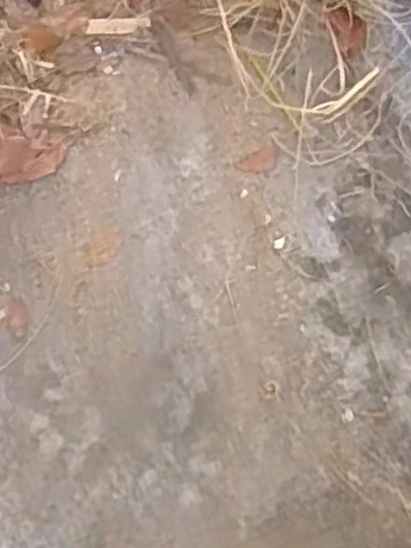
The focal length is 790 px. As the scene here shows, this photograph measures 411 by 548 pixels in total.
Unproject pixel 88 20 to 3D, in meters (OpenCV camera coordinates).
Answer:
(-0.161, -0.349, 1.042)

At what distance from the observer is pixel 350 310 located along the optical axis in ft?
3.468

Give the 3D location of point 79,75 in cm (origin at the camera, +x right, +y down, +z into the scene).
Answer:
(-17.6, -27.5, 106.1)

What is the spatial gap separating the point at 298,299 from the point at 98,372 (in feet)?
0.909

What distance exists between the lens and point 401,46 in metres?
1.067

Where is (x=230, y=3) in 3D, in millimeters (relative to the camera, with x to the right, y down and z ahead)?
(34, -359, 1009)

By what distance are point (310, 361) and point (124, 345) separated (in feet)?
0.788

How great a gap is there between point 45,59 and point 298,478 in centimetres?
63.4

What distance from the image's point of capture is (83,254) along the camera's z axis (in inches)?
41.34

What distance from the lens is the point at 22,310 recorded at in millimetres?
1048

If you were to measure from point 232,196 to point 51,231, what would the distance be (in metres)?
0.250

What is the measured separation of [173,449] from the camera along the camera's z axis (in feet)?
3.392

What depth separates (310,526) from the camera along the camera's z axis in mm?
1035

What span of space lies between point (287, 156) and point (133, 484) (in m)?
0.467

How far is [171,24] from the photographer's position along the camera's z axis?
1.053 m

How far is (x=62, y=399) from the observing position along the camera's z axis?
1035 millimetres

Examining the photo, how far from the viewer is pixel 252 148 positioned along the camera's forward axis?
3.523 ft

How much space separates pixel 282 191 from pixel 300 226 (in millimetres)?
54
